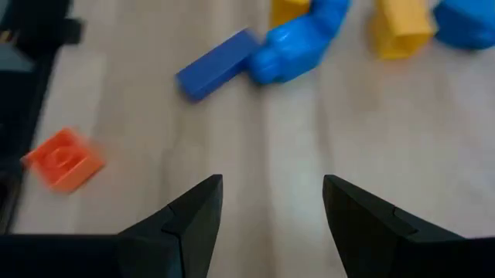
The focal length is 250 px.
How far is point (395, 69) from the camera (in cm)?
21.6
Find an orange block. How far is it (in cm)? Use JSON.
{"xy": [63, 159], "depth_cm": 16.9}
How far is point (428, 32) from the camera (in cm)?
19.3
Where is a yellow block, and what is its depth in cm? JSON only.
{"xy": [400, 30], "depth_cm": 19.3}
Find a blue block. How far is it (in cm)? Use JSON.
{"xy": [299, 46], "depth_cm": 18.8}
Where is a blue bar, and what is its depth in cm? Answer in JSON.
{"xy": [217, 66], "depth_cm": 19.7}
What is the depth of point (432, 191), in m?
0.18
